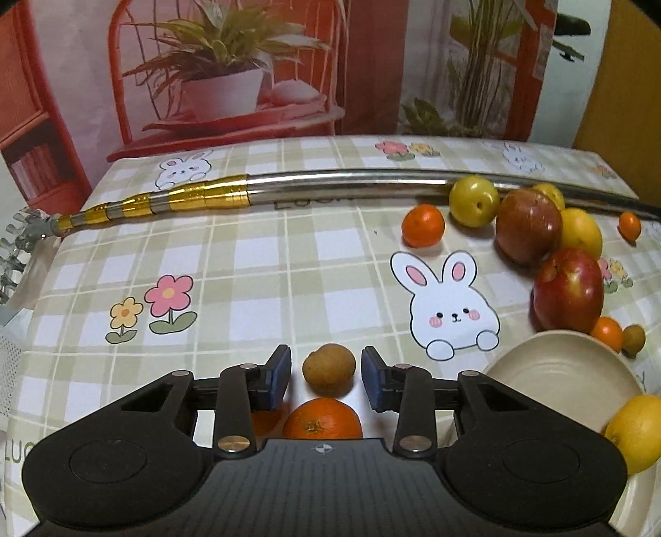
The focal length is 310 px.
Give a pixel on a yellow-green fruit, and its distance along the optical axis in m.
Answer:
[474,200], 0.236 m

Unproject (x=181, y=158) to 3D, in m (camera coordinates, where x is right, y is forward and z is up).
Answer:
(-0.190, 0.360, 0.163)

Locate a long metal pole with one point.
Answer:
[351,184]

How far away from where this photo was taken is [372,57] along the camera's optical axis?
44.8 centimetres

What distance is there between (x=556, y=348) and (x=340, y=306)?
6.21 inches

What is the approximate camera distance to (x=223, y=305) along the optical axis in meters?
0.212

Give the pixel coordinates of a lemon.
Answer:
(638, 432)

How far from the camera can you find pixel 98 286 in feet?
0.721

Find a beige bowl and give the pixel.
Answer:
(566, 374)

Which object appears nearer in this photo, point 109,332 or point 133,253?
point 109,332

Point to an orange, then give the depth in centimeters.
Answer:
[323,419], 13.6 centimeters

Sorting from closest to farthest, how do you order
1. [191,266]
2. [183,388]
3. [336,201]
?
[183,388]
[191,266]
[336,201]

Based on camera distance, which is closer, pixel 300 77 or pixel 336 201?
pixel 336 201

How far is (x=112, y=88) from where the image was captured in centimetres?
36.4

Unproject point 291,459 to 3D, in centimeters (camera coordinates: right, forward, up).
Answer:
(-0.7, 5.6, -3.7)

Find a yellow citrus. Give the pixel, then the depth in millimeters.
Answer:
(581,231), 198 millimeters

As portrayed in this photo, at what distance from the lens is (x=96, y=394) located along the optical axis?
0.532 feet

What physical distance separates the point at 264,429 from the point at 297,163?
0.915ft

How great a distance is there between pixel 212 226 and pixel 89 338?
147 millimetres

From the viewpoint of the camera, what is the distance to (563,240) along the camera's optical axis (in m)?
0.210

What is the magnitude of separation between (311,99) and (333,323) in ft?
1.530

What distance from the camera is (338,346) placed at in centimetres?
16.0

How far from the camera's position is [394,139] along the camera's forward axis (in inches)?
14.80
